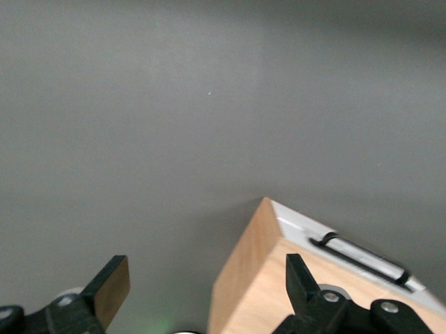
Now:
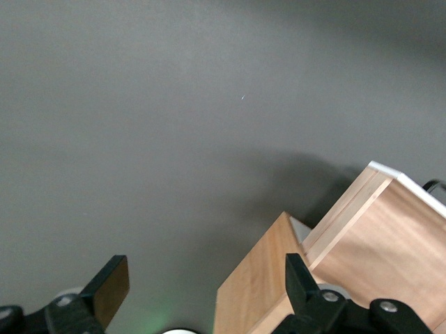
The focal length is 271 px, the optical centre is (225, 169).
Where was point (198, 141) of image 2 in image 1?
[175, 138]
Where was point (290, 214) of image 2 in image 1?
[271, 198]
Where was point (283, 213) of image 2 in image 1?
[265, 199]
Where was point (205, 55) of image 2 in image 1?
[171, 59]
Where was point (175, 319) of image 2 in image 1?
[177, 321]
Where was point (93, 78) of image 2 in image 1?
[74, 94]
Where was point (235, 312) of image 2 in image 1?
[226, 296]
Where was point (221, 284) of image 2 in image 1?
[217, 278]
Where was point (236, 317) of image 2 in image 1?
[227, 299]
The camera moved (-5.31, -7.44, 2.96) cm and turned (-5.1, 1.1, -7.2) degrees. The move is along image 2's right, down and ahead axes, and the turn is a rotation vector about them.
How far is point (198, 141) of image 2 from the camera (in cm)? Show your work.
Match in image 1: (175, 138)
Lens distortion: small
Corrected for the turn = (175, 138) rotated by (5.1, -1.1, 7.2) degrees = (175, 107)
Disparity in y = 107 - 141 = -34 px
Pixels from centre = 107 - 169 = -62 px
Depth = (focal length * move down - pixels from centre * move ahead) / disparity = (271 * (-7.44) - (-62) * 2.96) / (-34) = (-2016.24 - (-183.52)) / (-34) = -1832.72 / (-34) = 53.9 cm
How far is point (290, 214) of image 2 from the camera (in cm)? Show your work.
Match in image 1: (271, 198)
Lens distortion: small
Corrected for the turn = (271, 198) rotated by (5.1, -1.1, 7.2) degrees = (263, 179)
Disparity in y = 179 - 214 = -35 px
Pixels from centre = 179 - 169 = 10 px
Depth = (focal length * move down - pixels from centre * move ahead) / disparity = (271 * (-7.44) - 10 * 2.96) / (-35) = (-2016.24 - 29.6) / (-35) = -2045.84 / (-35) = 58.5 cm
